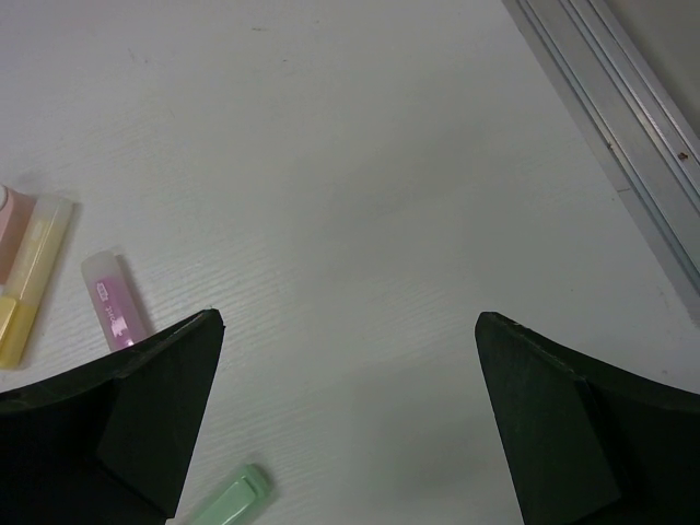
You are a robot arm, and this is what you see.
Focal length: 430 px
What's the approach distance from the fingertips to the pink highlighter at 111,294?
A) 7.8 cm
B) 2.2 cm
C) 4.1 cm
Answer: A) 7.8 cm
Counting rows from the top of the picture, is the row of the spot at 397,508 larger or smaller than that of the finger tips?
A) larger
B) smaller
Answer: A) larger
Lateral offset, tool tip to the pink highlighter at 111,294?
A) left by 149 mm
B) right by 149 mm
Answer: A) left by 149 mm
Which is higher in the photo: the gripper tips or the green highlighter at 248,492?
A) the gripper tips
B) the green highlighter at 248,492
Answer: A) the gripper tips
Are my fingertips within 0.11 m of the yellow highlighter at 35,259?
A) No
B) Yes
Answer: A) No
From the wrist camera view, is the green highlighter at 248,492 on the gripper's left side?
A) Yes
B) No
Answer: A) Yes
